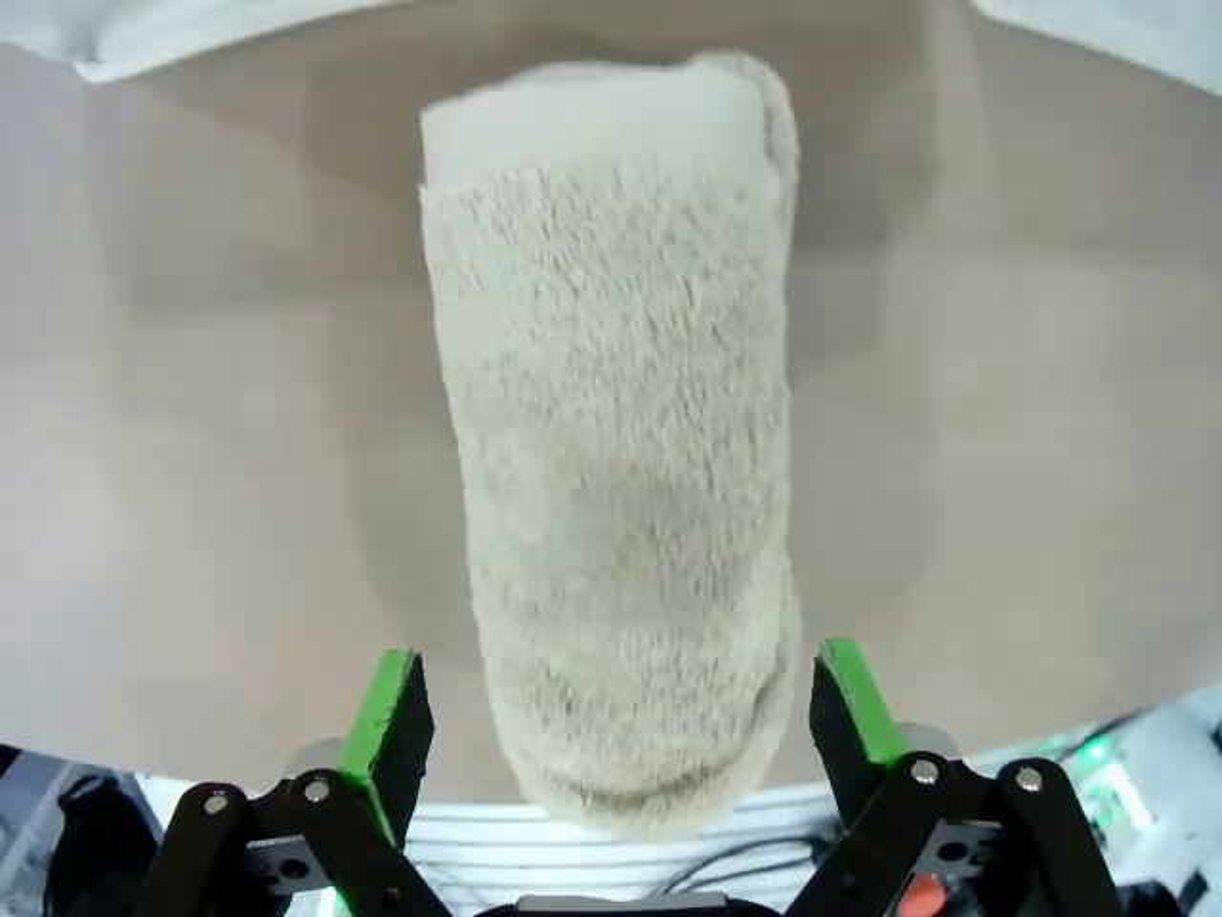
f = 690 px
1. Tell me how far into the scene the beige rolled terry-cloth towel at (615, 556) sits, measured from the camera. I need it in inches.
Approximately 6.0 inches
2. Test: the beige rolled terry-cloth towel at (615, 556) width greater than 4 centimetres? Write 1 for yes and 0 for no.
1
